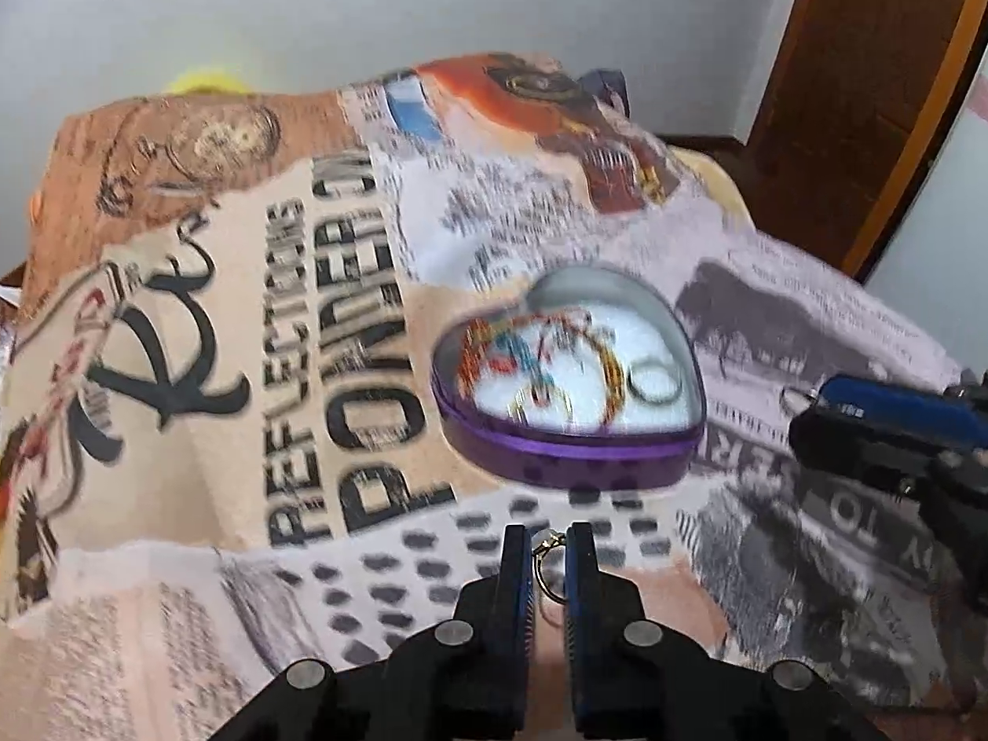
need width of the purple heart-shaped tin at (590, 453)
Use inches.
4 inches
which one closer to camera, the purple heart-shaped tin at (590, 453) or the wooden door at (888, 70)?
the purple heart-shaped tin
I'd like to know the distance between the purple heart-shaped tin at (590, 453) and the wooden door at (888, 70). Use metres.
1.95 metres
